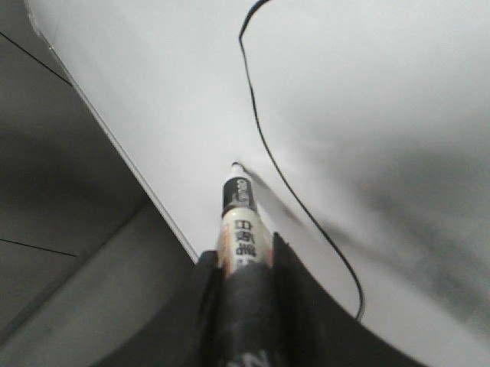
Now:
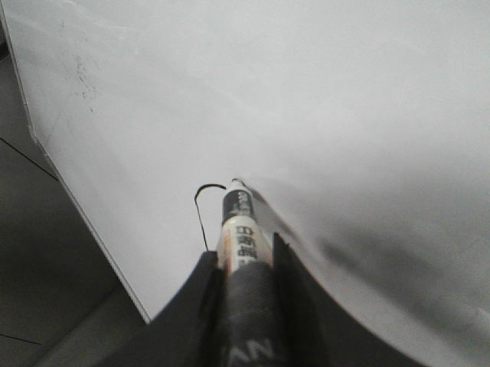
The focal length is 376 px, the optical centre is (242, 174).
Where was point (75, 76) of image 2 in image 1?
out of view
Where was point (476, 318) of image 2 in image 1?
out of view
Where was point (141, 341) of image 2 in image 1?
on the gripper
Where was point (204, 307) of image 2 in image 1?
on the gripper
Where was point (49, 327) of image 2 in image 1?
[83, 239]
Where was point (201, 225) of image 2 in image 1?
[251, 86]
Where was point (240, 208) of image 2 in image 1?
moved
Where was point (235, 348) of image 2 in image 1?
on the gripper
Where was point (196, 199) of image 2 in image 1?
[242, 36]
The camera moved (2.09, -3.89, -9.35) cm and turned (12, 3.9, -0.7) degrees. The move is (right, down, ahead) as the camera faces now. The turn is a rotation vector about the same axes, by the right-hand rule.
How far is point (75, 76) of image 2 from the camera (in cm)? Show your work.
Same point in image 1: out of view, so can't triangulate
Estimated depth ≈ 35.9 cm
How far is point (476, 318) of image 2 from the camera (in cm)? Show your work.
Same point in image 1: out of view, so can't triangulate
Estimated depth ≈ 12.4 cm
